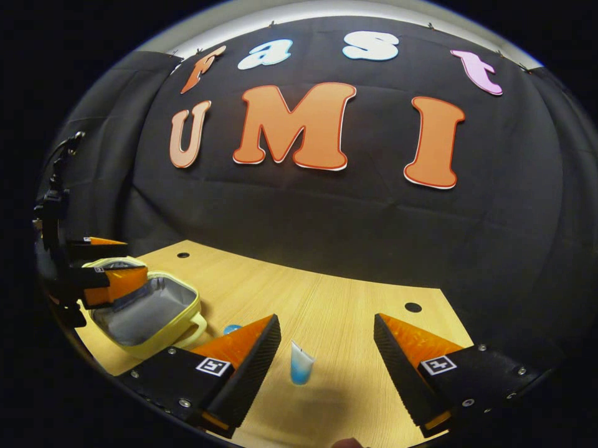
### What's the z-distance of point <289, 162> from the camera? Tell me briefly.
Along the camera's viewing axis, point <289, 162> is 562 mm out.

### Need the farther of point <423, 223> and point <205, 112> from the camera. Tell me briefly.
Seen from the camera, of point <423, 223> and point <205, 112> the further one is point <205, 112>.

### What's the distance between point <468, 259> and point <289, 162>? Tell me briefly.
As the crow flies, point <468, 259> to point <289, 162> is 674 mm.

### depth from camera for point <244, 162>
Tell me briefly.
Measured from the camera, point <244, 162> is 609 mm away.

